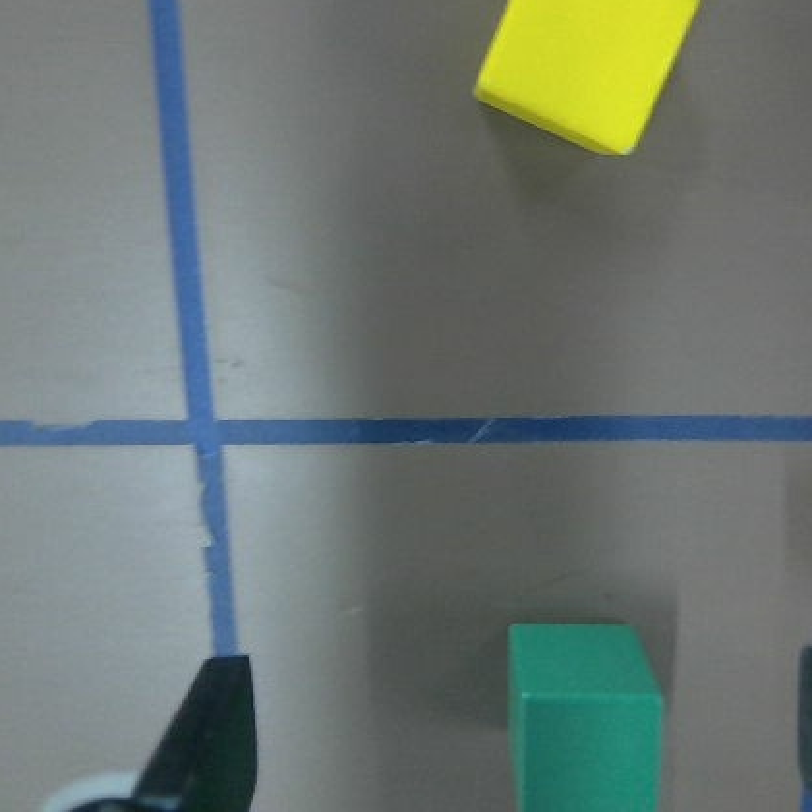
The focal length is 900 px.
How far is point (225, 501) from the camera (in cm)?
34.1
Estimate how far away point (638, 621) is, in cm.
35.4
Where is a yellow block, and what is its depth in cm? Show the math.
Position in the image: (592, 28)
Endpoints: (507, 7), (666, 78)
Size in the image = sqrt((666 - 507)^2 + (78 - 7)^2) = 174 px
Actual size: about 5.0 cm
Depth = focal length * actual size / size in the image = 900 * 5.0 / 174 = 25.9 cm
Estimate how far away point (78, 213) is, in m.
0.32
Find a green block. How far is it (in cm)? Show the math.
Position in the image: (584, 691)
Endpoints: (511, 718), (662, 718)
Size in the image = 662 - 511 = 151 px
Actual size: about 5.2 cm
Depth = focal length * actual size / size in the image = 900 * 5.2 / 151 = 31.0 cm
